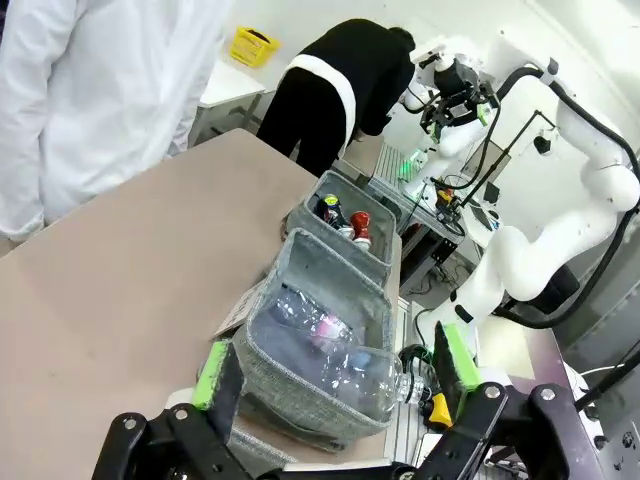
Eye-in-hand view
Guess how far pixel (x=172, y=167) is from the lens. Roughly is fine. Answer: Pixel (x=172, y=167) sits 70 centimeters from the camera.
Work out which of pixel (x=195, y=371) and pixel (x=479, y=427) is closer to the camera. Answer: Comparing pixel (x=195, y=371) and pixel (x=479, y=427), the smaller distance from the camera belongs to pixel (x=479, y=427).
Where along the depth axis is pixel (x=252, y=114), counting from the camera? Roughly is fine. Answer: From the lens, pixel (x=252, y=114) is about 278 centimeters away.
Give me the depth of pixel (x=497, y=261). Roughly is fine. Answer: From the viewpoint of this photo, pixel (x=497, y=261) is 83 centimeters away.
what is distance of pixel (x=413, y=364) to the camera
Roughly is fine. Answer: From the lens, pixel (x=413, y=364) is about 86 centimeters away.
Find the depth of pixel (x=185, y=312). Roughly is fine. Answer: The z-distance from the camera to pixel (x=185, y=312) is 47 centimeters.
